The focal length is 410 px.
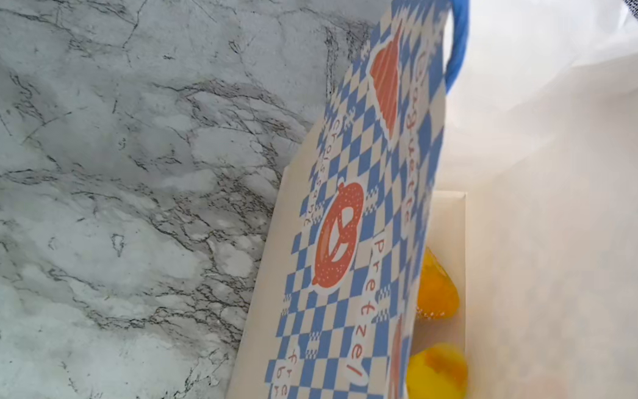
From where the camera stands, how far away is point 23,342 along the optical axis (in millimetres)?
285

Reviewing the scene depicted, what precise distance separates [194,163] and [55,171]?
8.9cm

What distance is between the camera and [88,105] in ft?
1.14

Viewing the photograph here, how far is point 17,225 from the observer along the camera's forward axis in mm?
307

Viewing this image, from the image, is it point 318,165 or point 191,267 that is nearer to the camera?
point 318,165

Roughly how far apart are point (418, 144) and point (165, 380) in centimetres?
27.8

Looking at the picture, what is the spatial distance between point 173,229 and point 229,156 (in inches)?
2.88

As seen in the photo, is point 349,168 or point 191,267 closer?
point 349,168

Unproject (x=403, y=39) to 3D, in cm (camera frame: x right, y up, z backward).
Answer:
(2.4, 4.0, -11.3)

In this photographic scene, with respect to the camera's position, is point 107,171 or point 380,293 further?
point 107,171

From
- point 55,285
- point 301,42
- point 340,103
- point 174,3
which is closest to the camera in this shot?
point 340,103

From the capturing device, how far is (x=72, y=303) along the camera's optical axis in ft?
0.98

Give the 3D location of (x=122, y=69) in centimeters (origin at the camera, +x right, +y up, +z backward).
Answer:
(-14.9, 9.2, -36.5)

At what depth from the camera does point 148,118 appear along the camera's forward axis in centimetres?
35.8

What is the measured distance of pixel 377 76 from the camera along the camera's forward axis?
0.413 feet

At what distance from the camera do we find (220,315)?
322 millimetres

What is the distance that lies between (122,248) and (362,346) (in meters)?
0.27

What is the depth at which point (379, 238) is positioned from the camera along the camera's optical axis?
97mm

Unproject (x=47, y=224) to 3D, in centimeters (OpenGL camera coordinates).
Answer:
(-17.9, -1.9, -31.2)

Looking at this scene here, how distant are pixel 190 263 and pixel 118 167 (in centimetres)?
8.4

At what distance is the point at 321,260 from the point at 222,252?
0.22 m

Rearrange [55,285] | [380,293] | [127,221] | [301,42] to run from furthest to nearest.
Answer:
[301,42]
[127,221]
[55,285]
[380,293]

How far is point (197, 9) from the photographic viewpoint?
1.325 ft
